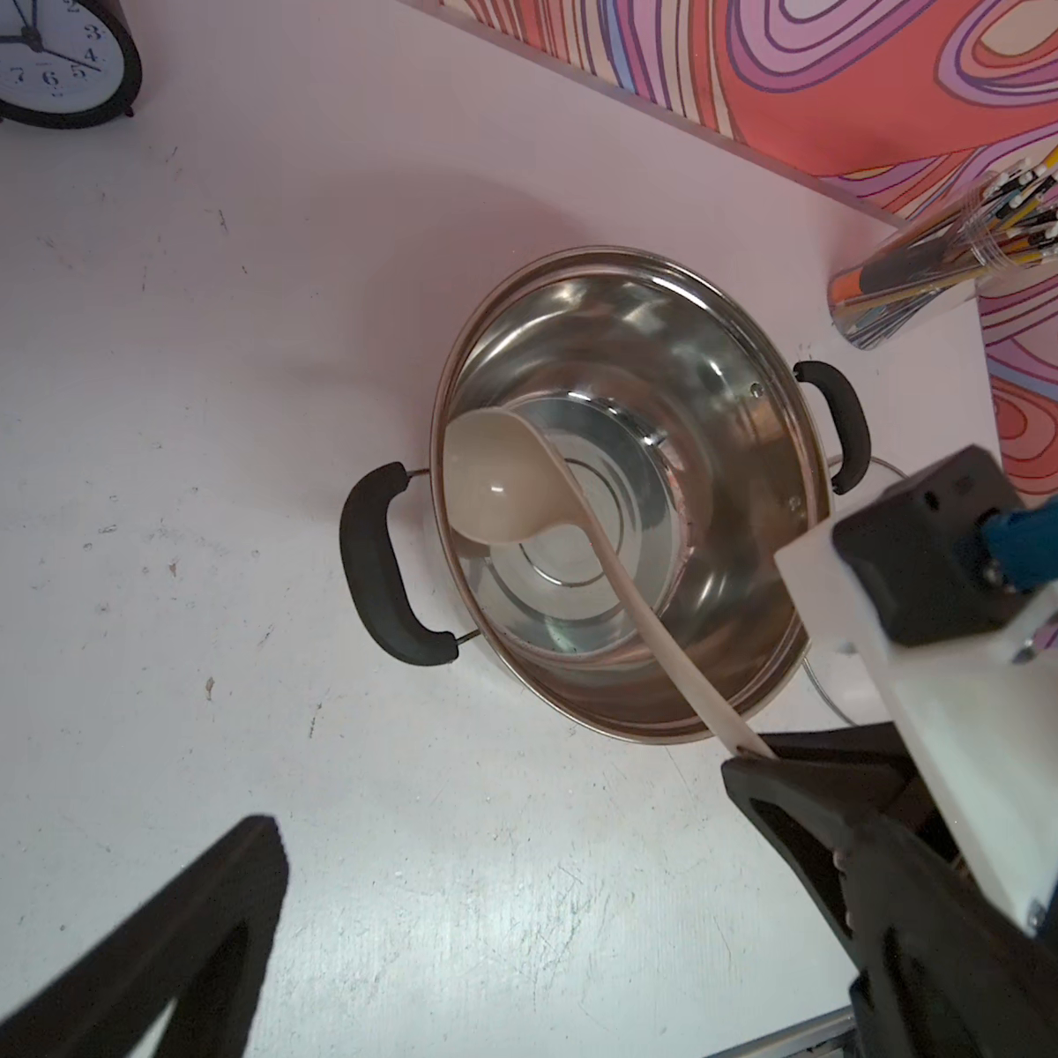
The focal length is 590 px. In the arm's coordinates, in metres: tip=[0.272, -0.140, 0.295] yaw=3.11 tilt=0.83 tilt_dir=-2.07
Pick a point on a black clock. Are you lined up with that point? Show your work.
Black clock: at (31, 54)
Going straight down, the gripper lands at: (349, 731)
Error right in the image ≈ -0.183 m
Error up in the image ≈ 0.310 m
Image right, in the arm's axes = (cos(yaw), sin(yaw)) = (cos(3.11), sin(3.11)) = (-1.000, 0.032)
Image up, in the arm's axes = (-sin(yaw), cos(yaw)) = (-0.032, -1.000)
Move = error right * image right + error up * image up = -0.183 * (-1.000, 0.032) + 0.310 * (-0.032, -1.000) = (0.173, -0.316) m
Target = tip + move = (0.272, -0.140) + (0.173, -0.316) = (0.445, -0.456) m
Distance to move = sqrt(0.173^2 + (-0.316)^2) = 0.360 m
Lined up (within 0.02 m)? 0.360 >= 0.02, so no
